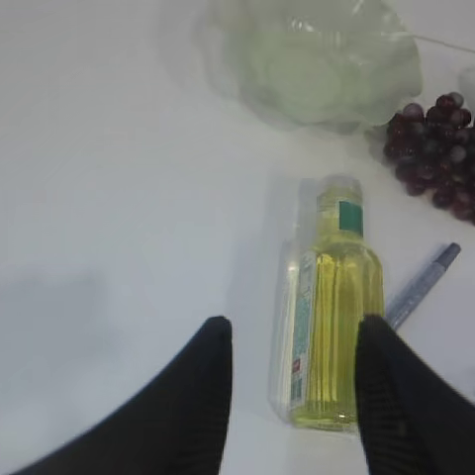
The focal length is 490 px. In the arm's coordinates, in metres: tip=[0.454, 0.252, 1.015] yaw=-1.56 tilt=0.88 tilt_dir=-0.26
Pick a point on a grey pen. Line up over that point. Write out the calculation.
Grey pen: pixel (412, 296)
Where the gripper would land: (174, 424)
Offset right in the picture ≈ 0.193 m
Offset up in the picture ≈ 0.111 m
Picture right, in the arm's axes = (cos(yaw), sin(yaw)) = (cos(-1.56), sin(-1.56)) = (0.011, -1.000)
Picture up, in the arm's axes = (-sin(yaw), cos(yaw)) = (1.000, 0.011)
Move = offset right × picture right + offset up × picture up = 0.193 × (0.011, -1.000) + 0.111 × (1.000, 0.011) = (0.113, -0.192) m
Goal = tip + move = (0.454, 0.252) + (0.113, -0.192) = (0.567, 0.060) m
Distance to move = √(0.113² + (-0.192)²) = 0.223 m
Lined up before moving (within 0.02 m)? 0.223 ≥ 0.02, so no
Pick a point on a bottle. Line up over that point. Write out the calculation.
Bottle: pixel (339, 291)
Where the gripper would land: (174, 424)
Offset right in the picture ≈ 0.102 m
Offset up in the picture ≈ 0.089 m
Picture right, in the arm's axes = (cos(yaw), sin(yaw)) = (cos(-1.56), sin(-1.56)) = (0.011, -1.000)
Picture up, in the arm's axes = (-sin(yaw), cos(yaw)) = (1.000, 0.011)
Move = offset right × picture right + offset up × picture up = 0.102 × (0.011, -1.000) + 0.089 × (1.000, 0.011) = (0.090, -0.101) m
Goal = tip + move = (0.454, 0.252) + (0.090, -0.101) = (0.544, 0.151) m
Distance to move = √(0.090² + (-0.101)²) = 0.135 m
Lined up before moving (within 0.02 m)? 0.135 ≥ 0.02, so no
